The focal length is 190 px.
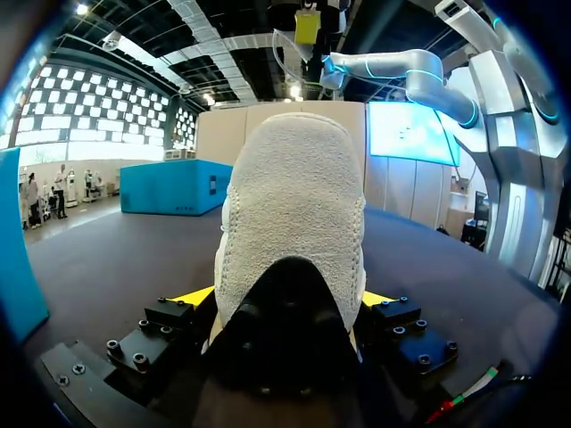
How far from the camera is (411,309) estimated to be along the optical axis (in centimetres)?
6.3

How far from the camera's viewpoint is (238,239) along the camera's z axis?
0.082 meters

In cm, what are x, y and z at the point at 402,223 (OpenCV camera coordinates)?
(34.5, 1.5, 47.3)

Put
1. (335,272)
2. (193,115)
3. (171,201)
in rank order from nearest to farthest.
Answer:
1. (335,272)
2. (171,201)
3. (193,115)

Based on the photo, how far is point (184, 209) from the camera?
0.431 meters

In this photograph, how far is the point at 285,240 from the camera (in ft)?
0.260

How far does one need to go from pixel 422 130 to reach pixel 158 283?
2.187 m

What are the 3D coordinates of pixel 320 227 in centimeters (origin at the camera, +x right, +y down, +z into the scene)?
(1.6, 0.4, 7.9)

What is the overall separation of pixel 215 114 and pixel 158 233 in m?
2.727

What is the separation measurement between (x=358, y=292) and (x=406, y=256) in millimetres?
228

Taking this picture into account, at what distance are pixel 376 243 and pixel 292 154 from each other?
0.925 feet

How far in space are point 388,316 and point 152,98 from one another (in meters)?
7.068

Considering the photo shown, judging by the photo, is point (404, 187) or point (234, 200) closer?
point (234, 200)

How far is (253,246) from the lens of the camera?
8.0 cm

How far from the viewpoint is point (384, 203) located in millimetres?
2160

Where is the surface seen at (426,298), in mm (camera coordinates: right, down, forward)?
(142, 80, 137)

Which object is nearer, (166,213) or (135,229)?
(135,229)

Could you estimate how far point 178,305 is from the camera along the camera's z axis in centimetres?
7.1

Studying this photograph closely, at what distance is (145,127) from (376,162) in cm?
628.2

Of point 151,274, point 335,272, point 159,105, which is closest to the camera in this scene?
point 335,272

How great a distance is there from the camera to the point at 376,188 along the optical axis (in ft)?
7.040

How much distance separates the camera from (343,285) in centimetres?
7.7

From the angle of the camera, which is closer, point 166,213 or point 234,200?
point 234,200
